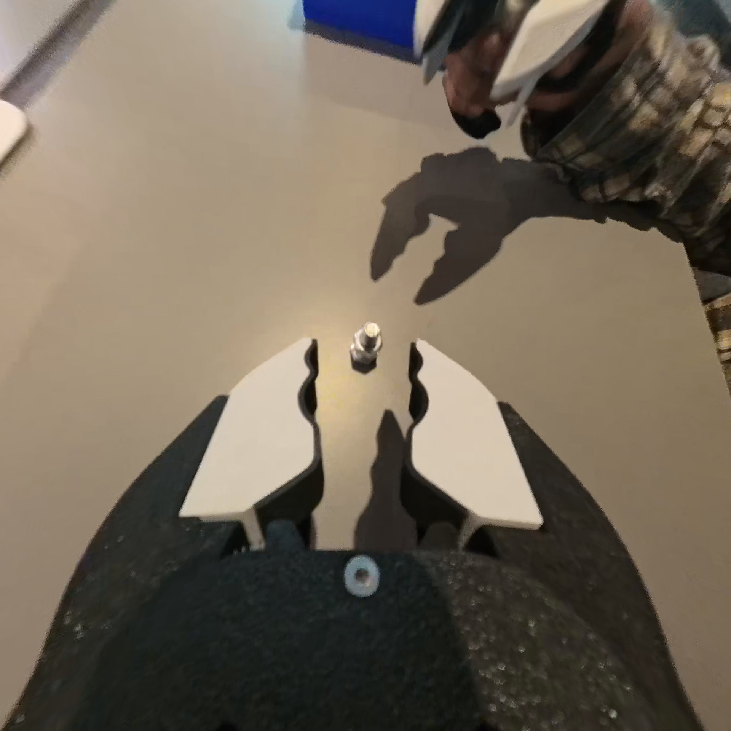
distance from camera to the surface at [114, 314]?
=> 19.2 centimetres, roughly.
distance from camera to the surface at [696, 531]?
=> 20.1 centimetres, roughly.
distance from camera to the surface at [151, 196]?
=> 22.5 centimetres, roughly.
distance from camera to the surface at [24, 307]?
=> 18.5 centimetres, roughly.
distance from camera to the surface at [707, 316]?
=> 28.6 centimetres, roughly.
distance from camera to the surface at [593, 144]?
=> 24.1 centimetres, roughly.
